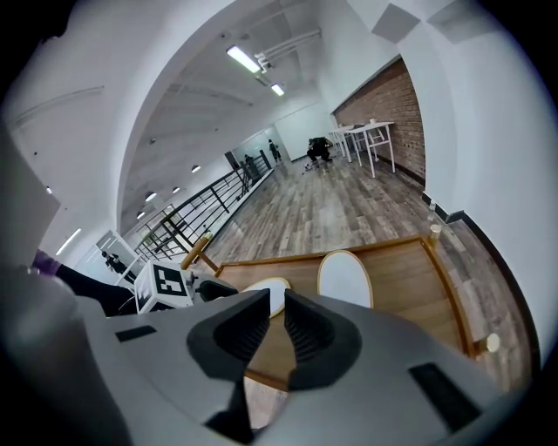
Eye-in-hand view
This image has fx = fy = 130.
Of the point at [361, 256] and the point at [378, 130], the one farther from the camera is the point at [378, 130].
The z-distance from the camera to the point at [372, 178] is 1.7 metres.
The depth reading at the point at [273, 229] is 1.9 metres.
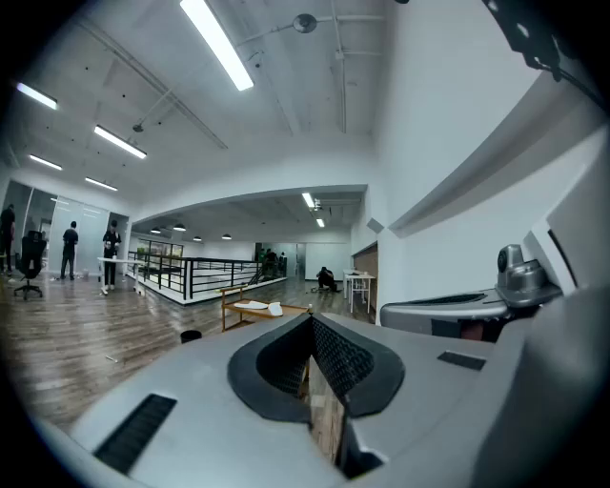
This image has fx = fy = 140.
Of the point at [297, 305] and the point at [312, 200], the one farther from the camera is the point at [312, 200].
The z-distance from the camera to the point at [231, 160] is 2.5 metres.
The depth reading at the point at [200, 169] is 2.7 metres.
